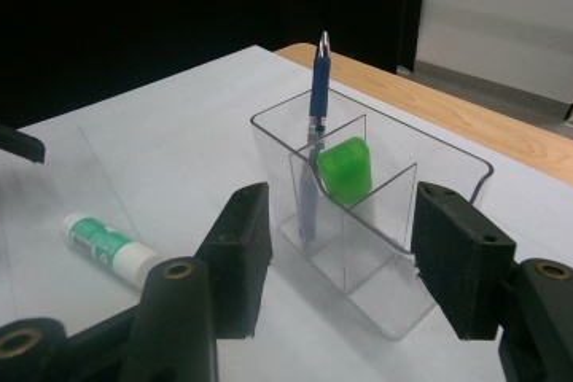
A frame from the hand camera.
breadth of the green-capped highlighter at 343,163 = 23 mm.
camera proximity the organizer at 350,237 vs the green-capped highlighter at 343,163 = The green-capped highlighter.
